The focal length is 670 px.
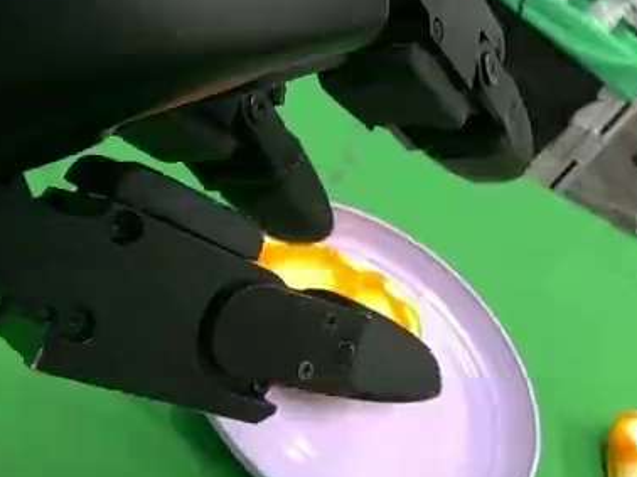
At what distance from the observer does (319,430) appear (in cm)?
30.0

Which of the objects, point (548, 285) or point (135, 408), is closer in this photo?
point (135, 408)

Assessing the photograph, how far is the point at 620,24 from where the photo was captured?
1.00 m

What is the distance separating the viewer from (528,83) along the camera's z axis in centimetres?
100.2

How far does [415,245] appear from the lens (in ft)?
1.32

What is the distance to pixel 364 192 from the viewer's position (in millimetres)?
465

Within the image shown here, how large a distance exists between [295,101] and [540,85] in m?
0.62

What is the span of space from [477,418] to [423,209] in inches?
7.26

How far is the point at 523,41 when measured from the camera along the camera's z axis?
0.96 m

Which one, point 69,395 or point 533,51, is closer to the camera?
point 69,395

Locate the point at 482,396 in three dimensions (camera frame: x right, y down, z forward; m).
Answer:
(0.090, 0.087, 0.358)

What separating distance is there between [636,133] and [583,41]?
287.9 centimetres

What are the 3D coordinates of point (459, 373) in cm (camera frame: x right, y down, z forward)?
(7.9, 7.6, 36.7)

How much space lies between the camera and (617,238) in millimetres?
637

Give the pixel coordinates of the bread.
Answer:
(342, 285)

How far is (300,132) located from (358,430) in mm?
242

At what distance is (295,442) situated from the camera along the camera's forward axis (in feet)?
0.95
